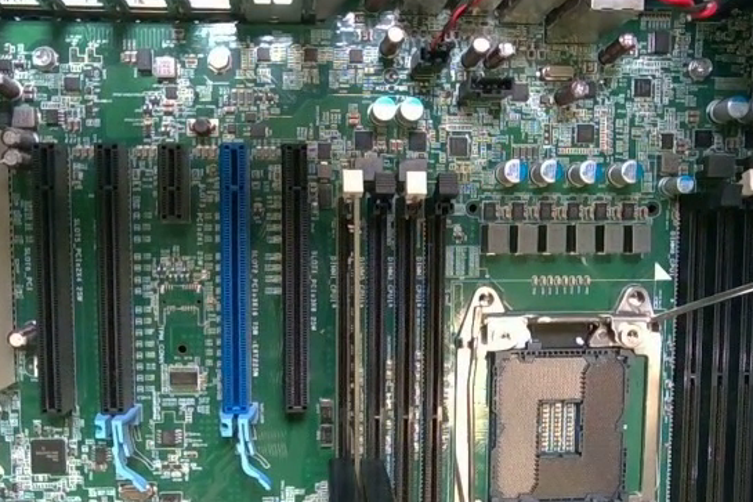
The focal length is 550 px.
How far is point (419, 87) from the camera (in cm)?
19.2
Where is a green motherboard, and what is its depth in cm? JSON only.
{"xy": [195, 292], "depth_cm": 19.2}
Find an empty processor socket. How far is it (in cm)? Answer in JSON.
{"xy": [560, 422], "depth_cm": 19.9}
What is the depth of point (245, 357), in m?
0.188
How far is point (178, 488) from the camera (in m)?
0.195
